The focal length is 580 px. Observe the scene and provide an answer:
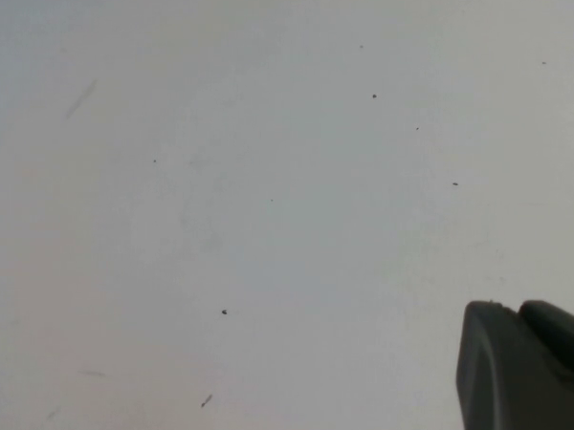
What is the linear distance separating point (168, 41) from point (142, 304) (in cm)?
25.4

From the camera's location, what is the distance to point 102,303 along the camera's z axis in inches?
11.04

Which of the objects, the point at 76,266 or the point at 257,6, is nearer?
the point at 76,266

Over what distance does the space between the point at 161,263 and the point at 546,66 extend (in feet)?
0.899

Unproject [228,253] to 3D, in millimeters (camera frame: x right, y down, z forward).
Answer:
(-30, 20, 293)

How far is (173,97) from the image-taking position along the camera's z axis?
1.315 feet

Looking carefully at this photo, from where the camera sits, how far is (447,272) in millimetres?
269

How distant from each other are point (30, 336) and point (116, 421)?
0.064 meters

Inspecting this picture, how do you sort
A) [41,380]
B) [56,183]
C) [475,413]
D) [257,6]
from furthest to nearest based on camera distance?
[257,6], [56,183], [41,380], [475,413]

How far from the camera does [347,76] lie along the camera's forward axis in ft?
1.297

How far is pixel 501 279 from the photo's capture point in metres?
0.261

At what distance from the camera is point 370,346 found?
24.9 cm

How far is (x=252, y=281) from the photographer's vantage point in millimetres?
280

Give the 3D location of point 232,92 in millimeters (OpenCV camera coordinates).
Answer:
(-37, -84, 398)

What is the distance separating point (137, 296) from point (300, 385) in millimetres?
93

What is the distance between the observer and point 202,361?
9.98 inches

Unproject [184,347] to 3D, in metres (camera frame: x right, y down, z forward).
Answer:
(-0.046, 0.060, 0.259)

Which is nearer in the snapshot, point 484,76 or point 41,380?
point 41,380

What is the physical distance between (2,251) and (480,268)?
243 mm

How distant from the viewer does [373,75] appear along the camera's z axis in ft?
1.289

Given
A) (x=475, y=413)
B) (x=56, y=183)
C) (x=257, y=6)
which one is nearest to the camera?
(x=475, y=413)

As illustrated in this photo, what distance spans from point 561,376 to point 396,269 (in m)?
0.191
